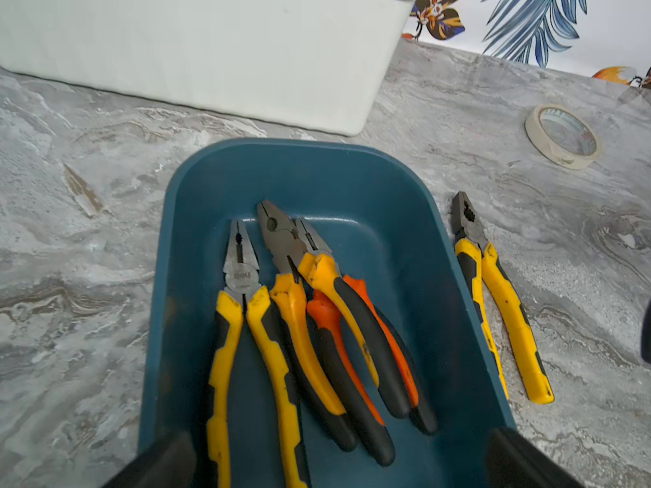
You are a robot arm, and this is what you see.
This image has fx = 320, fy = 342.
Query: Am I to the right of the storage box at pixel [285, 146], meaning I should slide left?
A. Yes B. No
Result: A.
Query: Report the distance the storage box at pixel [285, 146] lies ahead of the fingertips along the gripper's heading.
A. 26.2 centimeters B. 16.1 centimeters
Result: B.
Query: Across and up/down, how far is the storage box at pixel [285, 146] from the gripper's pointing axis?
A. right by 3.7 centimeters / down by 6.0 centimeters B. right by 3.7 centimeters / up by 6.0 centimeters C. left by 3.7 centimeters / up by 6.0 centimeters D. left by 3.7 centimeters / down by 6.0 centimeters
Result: C.
